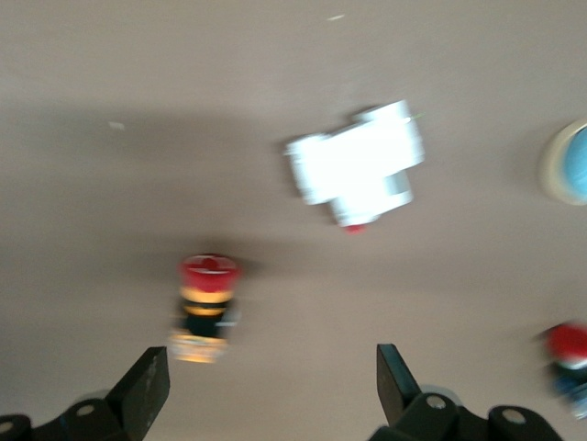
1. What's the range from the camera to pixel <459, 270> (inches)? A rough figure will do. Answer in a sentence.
Pixel <459, 270> has a depth from the camera of 12 in.
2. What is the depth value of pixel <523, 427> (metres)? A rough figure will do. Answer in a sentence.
The range from the camera to pixel <523, 427> is 0.09 m.
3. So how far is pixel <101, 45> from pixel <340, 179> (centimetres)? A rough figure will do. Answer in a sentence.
Going straight from pixel <101, 45> to pixel <340, 179> covers 18 cm.
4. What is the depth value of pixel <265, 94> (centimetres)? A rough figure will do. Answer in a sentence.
Pixel <265, 94> lies at roughly 25 cm from the camera.
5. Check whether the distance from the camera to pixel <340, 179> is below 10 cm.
No
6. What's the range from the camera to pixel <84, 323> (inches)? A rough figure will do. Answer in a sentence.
In this image, the depth of pixel <84, 323> is roughly 11 in.
